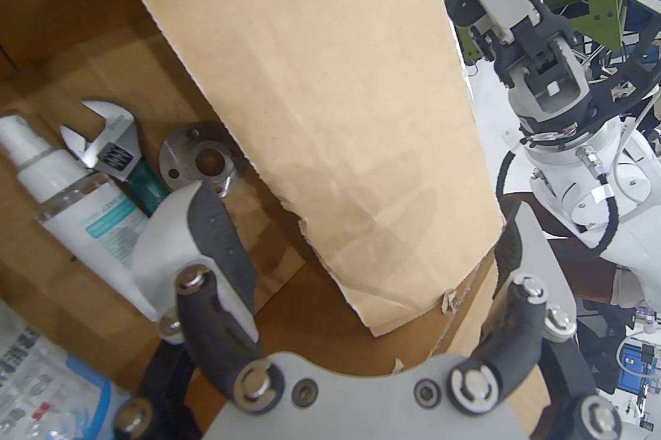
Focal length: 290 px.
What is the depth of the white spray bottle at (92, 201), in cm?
14.7
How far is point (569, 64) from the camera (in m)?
0.179
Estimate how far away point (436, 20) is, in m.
0.129
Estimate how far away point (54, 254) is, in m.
0.153
